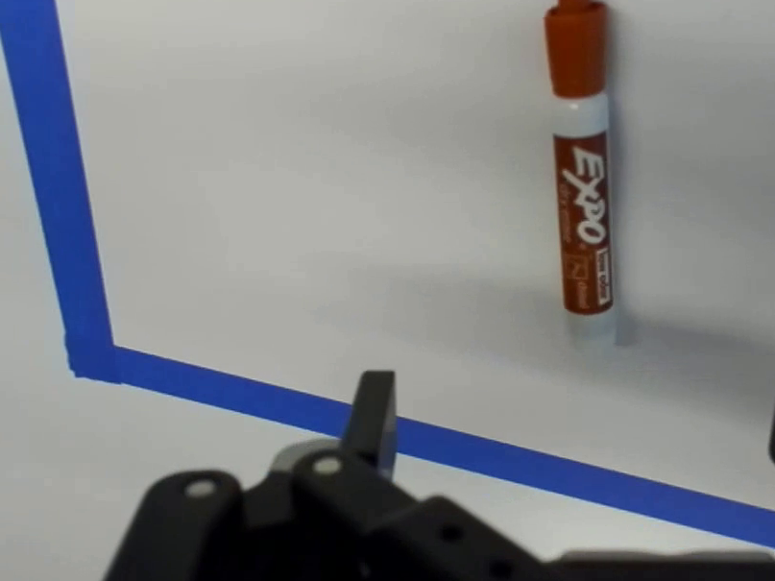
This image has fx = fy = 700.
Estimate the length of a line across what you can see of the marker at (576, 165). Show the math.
Real size ≈ 1.7 cm
Edges: (555, 166), (608, 164)
Size in the image = √((608 - 555)² + (166 - 164)²) = 53 px
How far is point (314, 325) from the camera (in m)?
0.293
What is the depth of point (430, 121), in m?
0.231
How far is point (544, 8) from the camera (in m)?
0.204
